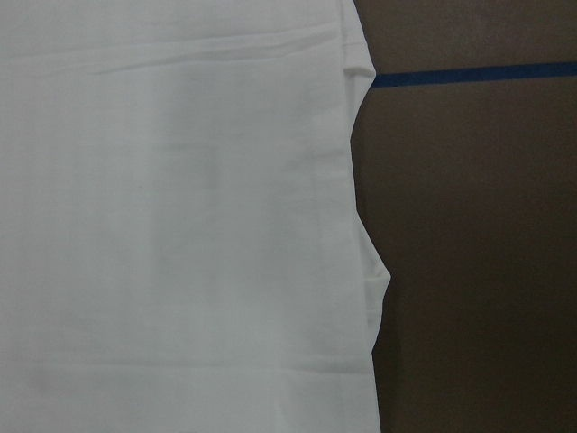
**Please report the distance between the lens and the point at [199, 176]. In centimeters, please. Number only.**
31.2

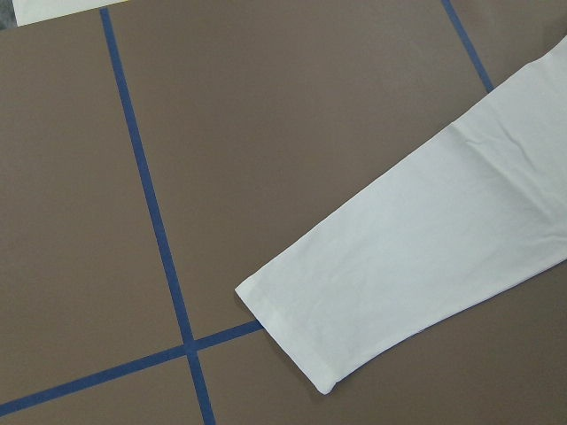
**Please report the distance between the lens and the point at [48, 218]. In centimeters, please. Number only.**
41.1

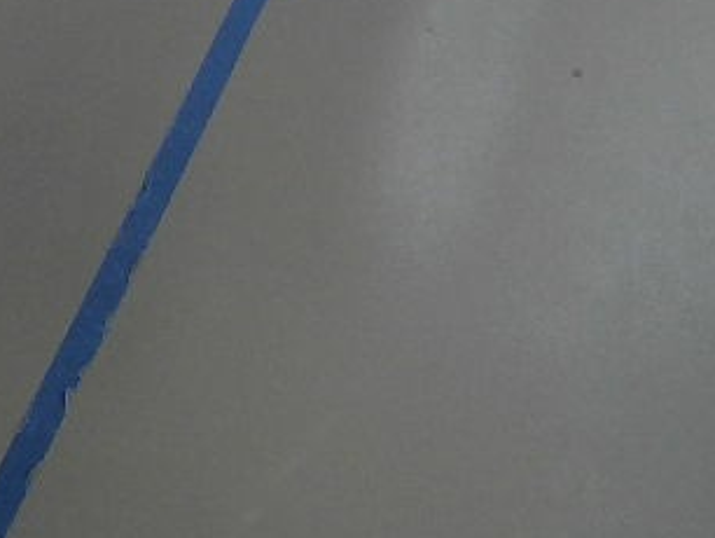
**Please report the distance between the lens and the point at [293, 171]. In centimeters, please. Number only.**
36.3

